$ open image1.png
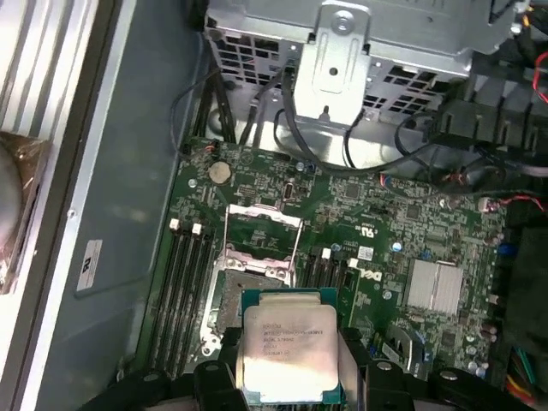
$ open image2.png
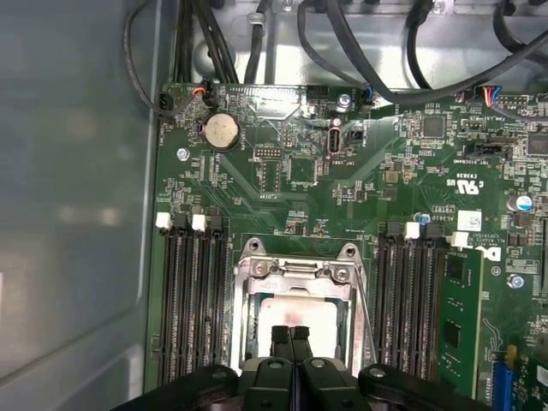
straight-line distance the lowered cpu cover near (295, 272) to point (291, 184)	5.1 cm.
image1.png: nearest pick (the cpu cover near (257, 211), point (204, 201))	The cpu cover near (257, 211).
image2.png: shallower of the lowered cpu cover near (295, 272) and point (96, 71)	Point (96, 71).
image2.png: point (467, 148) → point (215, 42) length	16.5 cm.
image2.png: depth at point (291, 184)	20.0 cm.
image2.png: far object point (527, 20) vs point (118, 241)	Point (527, 20).
